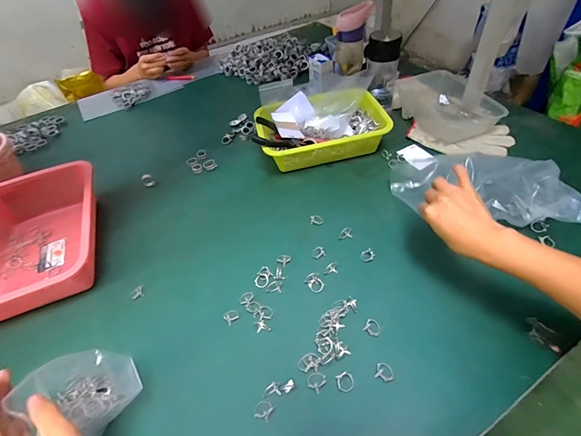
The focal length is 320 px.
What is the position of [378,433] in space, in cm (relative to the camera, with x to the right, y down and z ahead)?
(9.6, 23.6, 35.4)

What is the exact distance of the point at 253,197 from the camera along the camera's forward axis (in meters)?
0.67

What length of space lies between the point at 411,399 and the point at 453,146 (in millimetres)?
508

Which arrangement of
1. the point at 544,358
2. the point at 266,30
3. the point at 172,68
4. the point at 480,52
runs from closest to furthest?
1. the point at 544,358
2. the point at 480,52
3. the point at 172,68
4. the point at 266,30

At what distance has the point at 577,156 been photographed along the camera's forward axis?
0.63 metres

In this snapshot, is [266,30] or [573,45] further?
[266,30]

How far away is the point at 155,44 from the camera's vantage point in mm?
1161

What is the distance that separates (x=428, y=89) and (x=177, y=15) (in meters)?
0.91

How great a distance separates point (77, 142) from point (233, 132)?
0.43 metres

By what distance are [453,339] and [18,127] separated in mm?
1139

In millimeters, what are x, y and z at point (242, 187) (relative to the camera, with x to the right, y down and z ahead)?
(-103, -65, 688)

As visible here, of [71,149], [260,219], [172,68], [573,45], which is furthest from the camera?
[573,45]

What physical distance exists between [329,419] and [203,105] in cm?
82.6

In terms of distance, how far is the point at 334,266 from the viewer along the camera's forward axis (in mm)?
508

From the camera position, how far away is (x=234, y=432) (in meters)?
0.37

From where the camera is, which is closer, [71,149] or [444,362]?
[444,362]

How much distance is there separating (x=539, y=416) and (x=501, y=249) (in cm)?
93.5

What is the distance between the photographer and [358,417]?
36.6cm

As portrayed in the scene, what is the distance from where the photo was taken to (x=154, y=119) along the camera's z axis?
2.932ft

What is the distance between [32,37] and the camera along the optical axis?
1599 millimetres

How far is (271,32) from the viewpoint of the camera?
2233mm

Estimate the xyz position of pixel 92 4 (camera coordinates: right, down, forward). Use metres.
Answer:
(-0.624, -0.673, 1.019)

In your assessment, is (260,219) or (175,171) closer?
(260,219)
